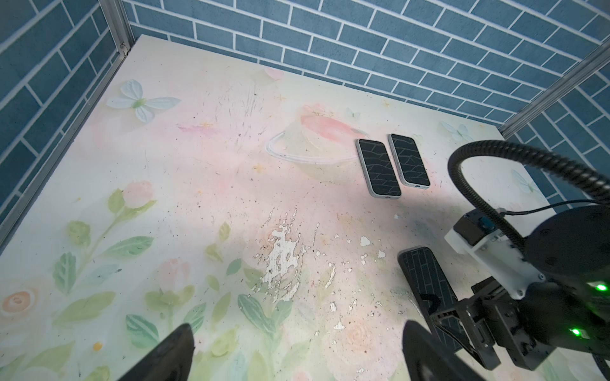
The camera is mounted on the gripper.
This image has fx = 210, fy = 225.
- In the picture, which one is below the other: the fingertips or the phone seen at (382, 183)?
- The fingertips.
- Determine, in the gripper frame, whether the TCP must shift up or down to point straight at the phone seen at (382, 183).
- Down.
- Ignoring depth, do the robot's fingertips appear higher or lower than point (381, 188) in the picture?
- Lower.
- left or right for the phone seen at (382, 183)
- Right.
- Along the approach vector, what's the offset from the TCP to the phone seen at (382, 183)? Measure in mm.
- Around 363 millimetres.
